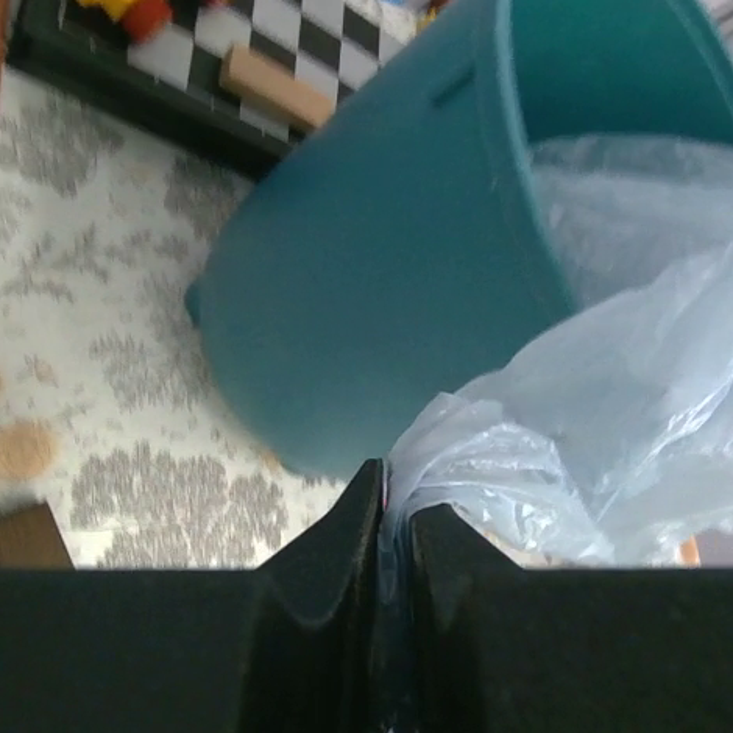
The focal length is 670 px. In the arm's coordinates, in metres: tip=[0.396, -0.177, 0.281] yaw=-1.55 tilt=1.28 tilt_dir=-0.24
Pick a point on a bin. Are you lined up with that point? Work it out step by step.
Bin: at (365, 265)
Going straight down, the gripper lands at: (395, 466)
Error right in the image: about 0.049 m, after correcting for the viewing angle (in raw pixels, the point is left of the landing spot)
Error up in the image: about 0.096 m
Image right, in the arm's axes = (cos(yaw), sin(yaw)) = (cos(-1.55), sin(-1.55)) = (0.021, -1.000)
Image up, in the arm's axes = (-sin(yaw), cos(yaw)) = (1.000, 0.021)
Move = error right * image right + error up * image up = 0.049 * (0.021, -1.000) + 0.096 * (1.000, 0.021) = (0.097, -0.047) m
Target = tip + move = (0.396, -0.177) + (0.097, -0.047) = (0.493, -0.224) m
Length of the move = sqrt(0.097^2 + (-0.047)^2) = 0.108 m
Lined up (within 0.02 m)? 0.108 >= 0.02, so no
